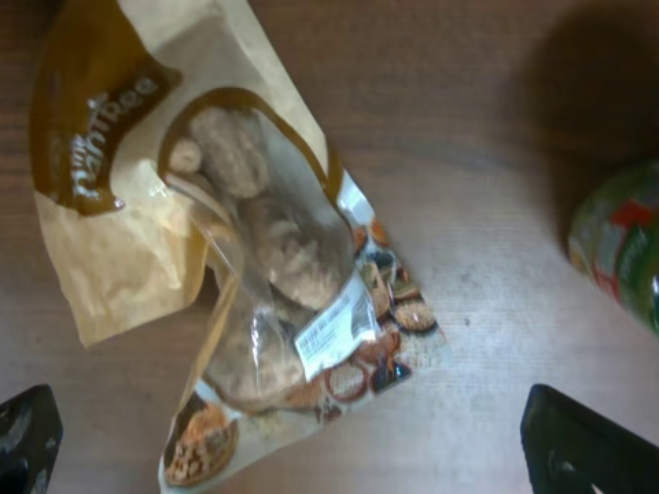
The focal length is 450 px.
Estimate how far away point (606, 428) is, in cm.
7.3
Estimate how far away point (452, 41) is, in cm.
18.3
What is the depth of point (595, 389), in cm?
25.2
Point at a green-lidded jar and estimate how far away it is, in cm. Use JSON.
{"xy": [654, 228], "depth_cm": 16.4}
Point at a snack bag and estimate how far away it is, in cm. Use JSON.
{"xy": [191, 177], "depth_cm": 15.9}
